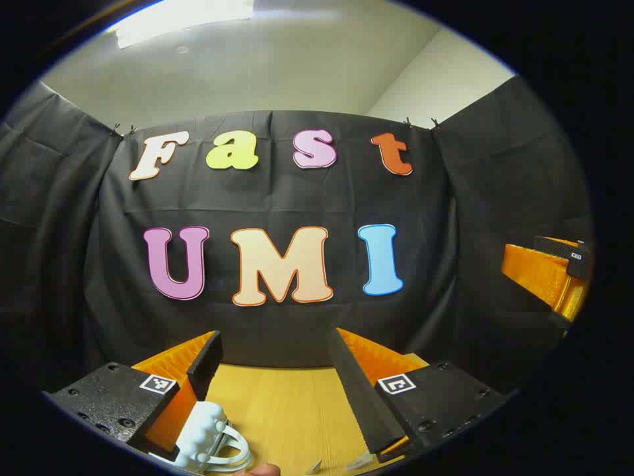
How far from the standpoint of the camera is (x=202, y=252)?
0.622 m

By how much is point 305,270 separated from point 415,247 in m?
0.452

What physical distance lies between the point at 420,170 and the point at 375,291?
2.115 ft

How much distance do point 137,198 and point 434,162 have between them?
136.7cm

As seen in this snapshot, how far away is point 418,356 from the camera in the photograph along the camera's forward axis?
2.287 ft

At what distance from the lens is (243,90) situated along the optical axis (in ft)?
4.506

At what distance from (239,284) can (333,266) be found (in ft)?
1.060

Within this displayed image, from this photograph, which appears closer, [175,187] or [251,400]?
[251,400]

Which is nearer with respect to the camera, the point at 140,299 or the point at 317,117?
the point at 140,299

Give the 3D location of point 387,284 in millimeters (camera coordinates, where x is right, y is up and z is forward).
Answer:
(268, -190, 736)

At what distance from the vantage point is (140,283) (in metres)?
0.577

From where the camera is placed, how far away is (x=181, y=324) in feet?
1.939

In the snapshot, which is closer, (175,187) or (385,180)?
(175,187)

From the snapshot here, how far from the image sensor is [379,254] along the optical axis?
0.742 m

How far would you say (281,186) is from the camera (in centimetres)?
72.5

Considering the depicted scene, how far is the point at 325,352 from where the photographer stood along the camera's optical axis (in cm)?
66.9

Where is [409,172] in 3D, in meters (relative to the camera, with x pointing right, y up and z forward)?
(0.420, 0.322, 0.839)
